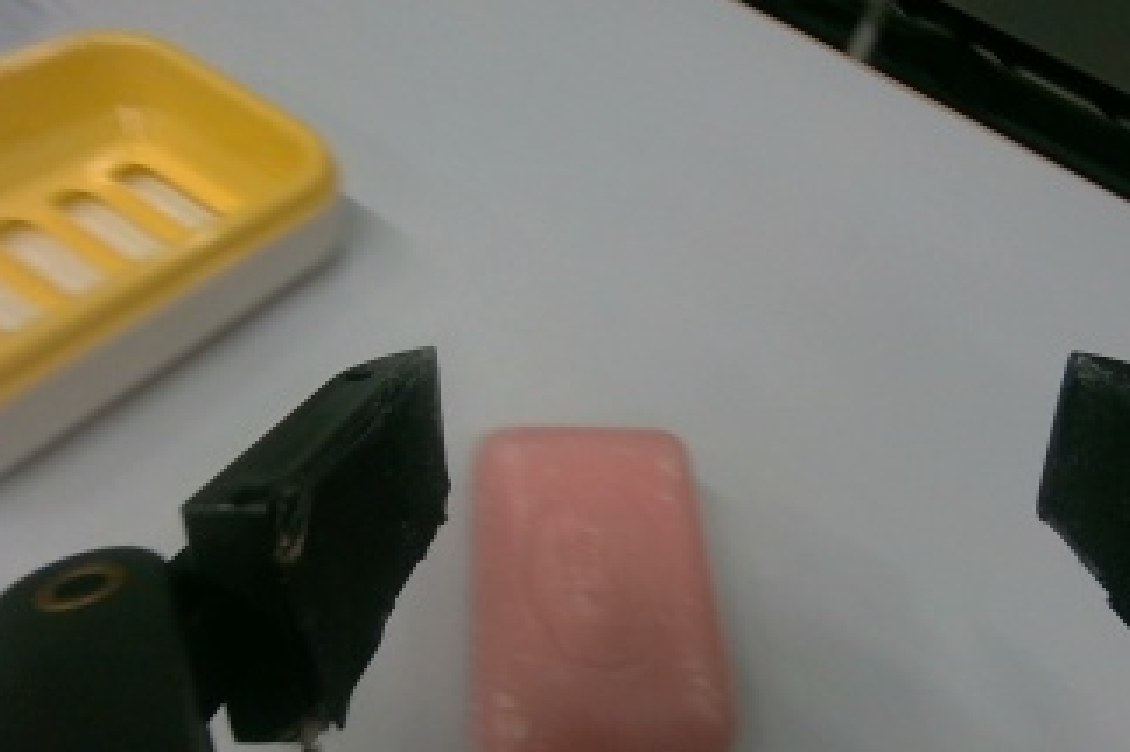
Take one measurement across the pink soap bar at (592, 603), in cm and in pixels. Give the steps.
True size ≈ 4.9 cm
Edges: (477, 603), (711, 603)
Size in pixels = 711 − 477 = 234 px
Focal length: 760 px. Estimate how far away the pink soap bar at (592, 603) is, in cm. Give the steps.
Depth = focal length × true size ÷ size in pixels = 760 × 4.9 ÷ 234 = 15.9 cm
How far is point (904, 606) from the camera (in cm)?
20.8
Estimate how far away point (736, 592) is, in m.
0.199
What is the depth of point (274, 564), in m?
0.061
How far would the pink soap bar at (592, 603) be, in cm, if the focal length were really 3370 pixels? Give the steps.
Depth = focal length × true size ÷ size in pixels = 3370 × 4.9 ÷ 234 = 70.6 cm
